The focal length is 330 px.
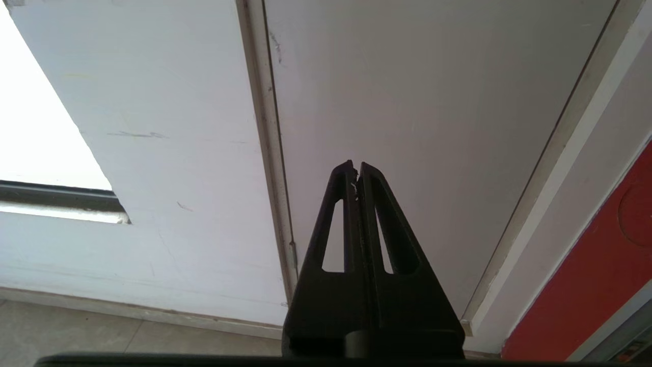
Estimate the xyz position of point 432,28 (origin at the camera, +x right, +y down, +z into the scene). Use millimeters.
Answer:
(160, -243, 512)

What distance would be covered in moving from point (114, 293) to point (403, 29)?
4.189ft

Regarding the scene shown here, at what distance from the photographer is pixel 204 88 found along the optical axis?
1.954 feet

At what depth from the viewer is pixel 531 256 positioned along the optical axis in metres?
0.740

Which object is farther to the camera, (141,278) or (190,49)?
(141,278)

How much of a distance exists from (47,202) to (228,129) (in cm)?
70.4

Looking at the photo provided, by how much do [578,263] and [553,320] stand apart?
0.521ft

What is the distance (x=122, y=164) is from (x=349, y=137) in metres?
0.518

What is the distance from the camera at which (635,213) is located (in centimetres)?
54.5

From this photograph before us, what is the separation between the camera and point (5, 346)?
1.197 meters

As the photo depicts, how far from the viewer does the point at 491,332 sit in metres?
0.961

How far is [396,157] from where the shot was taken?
67.0 cm

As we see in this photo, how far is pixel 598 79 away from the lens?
0.522 metres

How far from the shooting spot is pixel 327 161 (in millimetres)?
699

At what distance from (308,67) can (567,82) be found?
422 millimetres

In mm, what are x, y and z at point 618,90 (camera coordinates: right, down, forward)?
(434, -143, 498)

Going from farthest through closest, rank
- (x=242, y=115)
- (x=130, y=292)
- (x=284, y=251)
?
(x=130, y=292) → (x=284, y=251) → (x=242, y=115)

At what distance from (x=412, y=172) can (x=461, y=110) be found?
0.156m

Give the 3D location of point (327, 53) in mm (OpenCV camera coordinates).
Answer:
(-3, -223, 558)

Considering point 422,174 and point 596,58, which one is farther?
point 422,174

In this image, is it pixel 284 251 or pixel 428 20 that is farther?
pixel 284 251

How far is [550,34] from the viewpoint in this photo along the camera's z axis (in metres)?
0.495

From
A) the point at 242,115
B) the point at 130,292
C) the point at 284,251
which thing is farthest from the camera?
the point at 130,292
